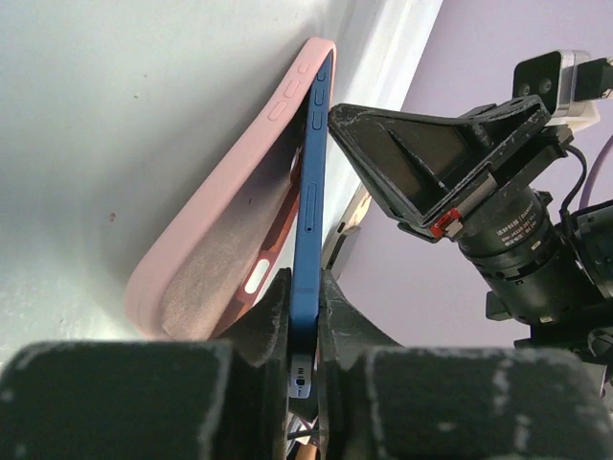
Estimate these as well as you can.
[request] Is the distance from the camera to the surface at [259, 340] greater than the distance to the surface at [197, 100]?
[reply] Nope.
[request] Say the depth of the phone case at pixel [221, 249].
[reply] 5.9 inches.
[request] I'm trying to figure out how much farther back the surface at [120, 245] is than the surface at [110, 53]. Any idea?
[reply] 1.1 inches.
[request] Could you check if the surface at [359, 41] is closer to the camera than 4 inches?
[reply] Nope.
